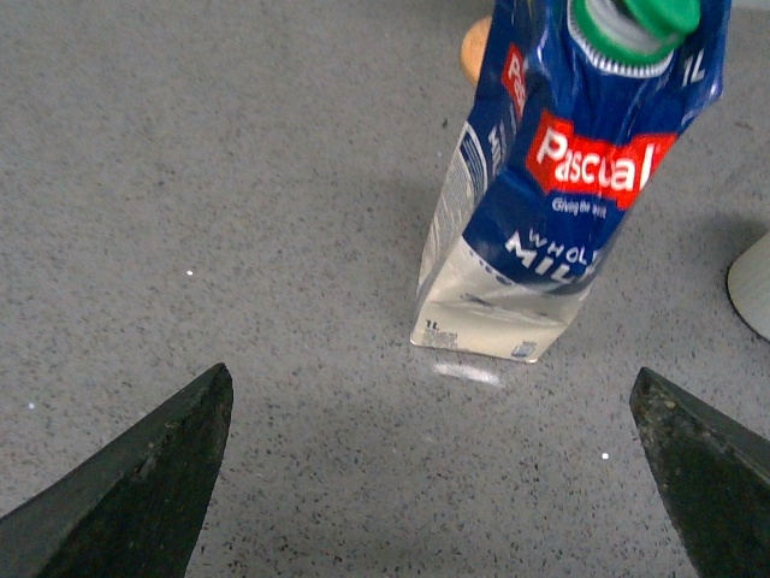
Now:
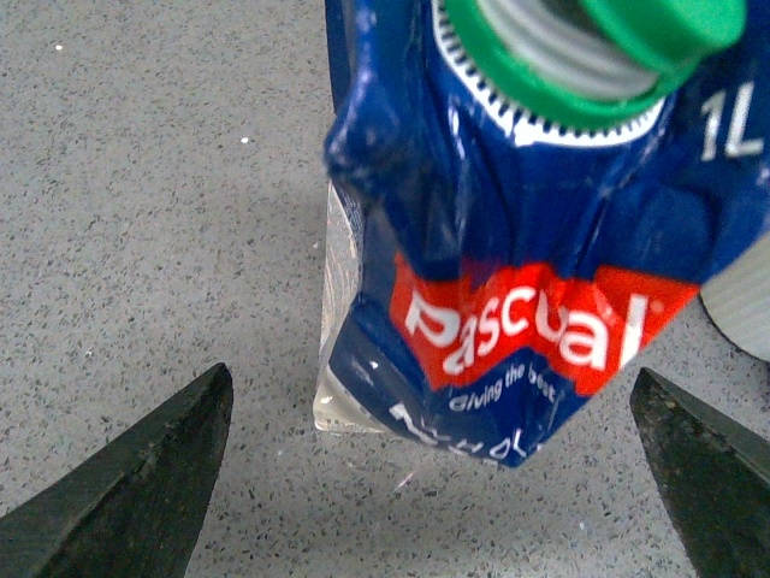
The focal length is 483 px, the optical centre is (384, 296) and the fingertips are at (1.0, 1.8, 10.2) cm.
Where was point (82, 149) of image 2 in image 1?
[251, 134]
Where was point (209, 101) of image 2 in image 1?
[344, 109]
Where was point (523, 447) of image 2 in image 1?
[586, 257]
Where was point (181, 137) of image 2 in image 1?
[322, 133]
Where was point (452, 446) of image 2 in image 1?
[545, 252]
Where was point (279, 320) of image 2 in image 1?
[388, 266]
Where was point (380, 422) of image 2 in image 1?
[492, 271]
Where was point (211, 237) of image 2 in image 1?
[340, 203]
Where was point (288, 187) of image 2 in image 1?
[400, 175]
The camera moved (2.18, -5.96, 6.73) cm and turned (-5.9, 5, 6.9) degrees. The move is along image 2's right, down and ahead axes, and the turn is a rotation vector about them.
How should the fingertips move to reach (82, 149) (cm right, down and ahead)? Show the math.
Same point in image 1: (251, 134)
Lens distortion: small
Without the rotation = (251, 134) rotated by (5.9, -5, -6.9) degrees = (175, 92)
Shift in x = 175 − 82 = 93 px
Pixels from centre = 175 − 384 = -209 px
Depth = (focal length × move right − pixels from centre × move ahead) ÷ shift = (483 × 2.18 − (-209) × 6.73) ÷ 93 = (1052.94 − (-1406.57)) ÷ 93 = 2459.51 ÷ 93 = 26.4 cm
Right of the camera ≈ -16.7 cm
Down from the camera ≈ -8.2 cm
Offset = (right, down, depth) − fingertips = (-16.7, -8.2, 26.4) − (1.0, 1.8, 10.2) = (-17.7, -10.0, 16.2) cm
Would closing now pinch that exact spot? no
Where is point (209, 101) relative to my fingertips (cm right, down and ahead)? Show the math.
Same point in image 1: (344, 109)
Lens distortion: small
Without the rotation = (344, 109) rotated by (5.9, -5, -6.9) degrees = (272, 56)
Shift in x = 272 − 209 = 63 px
Pixels from centre = 272 − 384 = -112 px
Depth = (focal length × move right − pixels from centre × move ahead) ÷ shift = (483 × 2.18 − (-112) × 6.73) ÷ 63 = (1052.94 − (-753.76)) ÷ 63 = 1806.7 ÷ 63 = 28.7 cm
Right of the camera ≈ -10.4 cm
Down from the camera ≈ -11.7 cm
Offset = (right, down, depth) − fingertips = (-10.4, -11.7, 28.7) − (1.0, 1.8, 10.2) = (-11.4, -13.5, 18.5) cm
Would closing now pinch that exact spot? no
